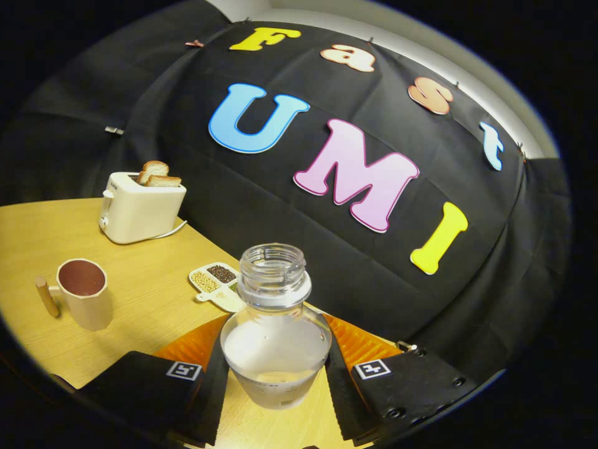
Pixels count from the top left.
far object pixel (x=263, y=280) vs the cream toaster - the cream toaster
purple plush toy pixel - purple plush toy not found
